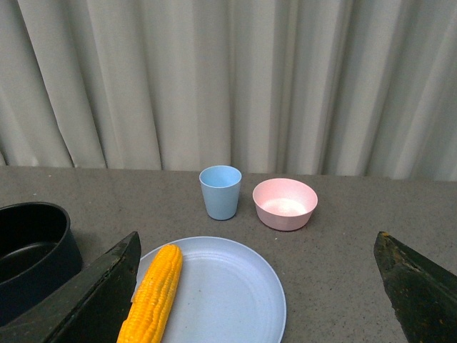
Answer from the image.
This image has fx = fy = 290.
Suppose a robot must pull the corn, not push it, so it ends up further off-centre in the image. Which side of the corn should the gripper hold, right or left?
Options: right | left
left
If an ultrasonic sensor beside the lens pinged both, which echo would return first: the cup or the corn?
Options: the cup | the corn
the corn
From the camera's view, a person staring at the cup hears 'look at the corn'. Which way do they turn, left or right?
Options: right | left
left
